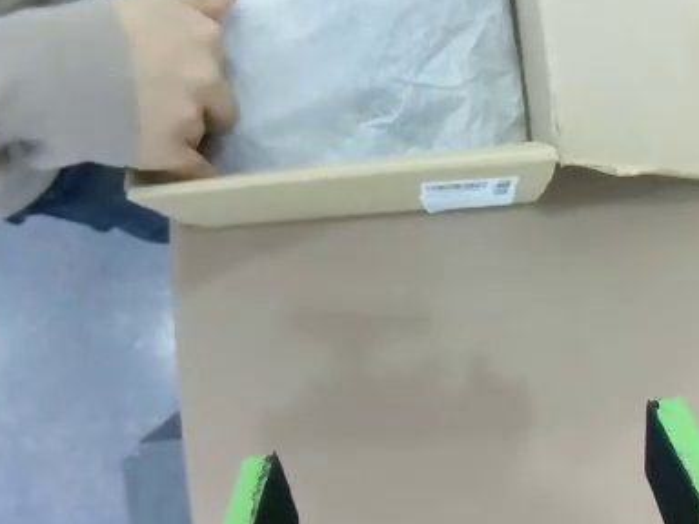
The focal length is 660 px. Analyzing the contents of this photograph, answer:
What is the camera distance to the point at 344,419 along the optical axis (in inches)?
16.00

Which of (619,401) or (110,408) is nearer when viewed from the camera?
(619,401)

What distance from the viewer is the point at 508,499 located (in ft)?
1.274

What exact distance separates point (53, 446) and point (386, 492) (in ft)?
3.949

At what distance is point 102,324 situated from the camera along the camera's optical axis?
135.8 cm

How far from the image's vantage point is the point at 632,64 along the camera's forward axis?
319 millimetres

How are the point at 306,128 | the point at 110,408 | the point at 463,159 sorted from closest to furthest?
the point at 463,159 → the point at 306,128 → the point at 110,408

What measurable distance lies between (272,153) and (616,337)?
238 millimetres

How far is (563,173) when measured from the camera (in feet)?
1.315

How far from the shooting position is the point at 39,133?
283mm

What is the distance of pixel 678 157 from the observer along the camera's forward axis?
32.7 centimetres

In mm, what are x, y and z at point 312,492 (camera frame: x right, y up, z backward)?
(-26, -148, -406)

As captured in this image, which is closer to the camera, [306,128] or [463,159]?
[463,159]

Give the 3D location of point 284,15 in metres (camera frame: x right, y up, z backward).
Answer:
(-0.039, 0.138, -0.351)

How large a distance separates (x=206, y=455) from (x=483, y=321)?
0.659 feet

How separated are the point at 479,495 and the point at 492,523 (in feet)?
0.067

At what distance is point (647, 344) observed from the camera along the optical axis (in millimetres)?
384

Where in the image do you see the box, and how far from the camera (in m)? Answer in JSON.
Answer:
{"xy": [652, 4], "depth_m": 0.338}
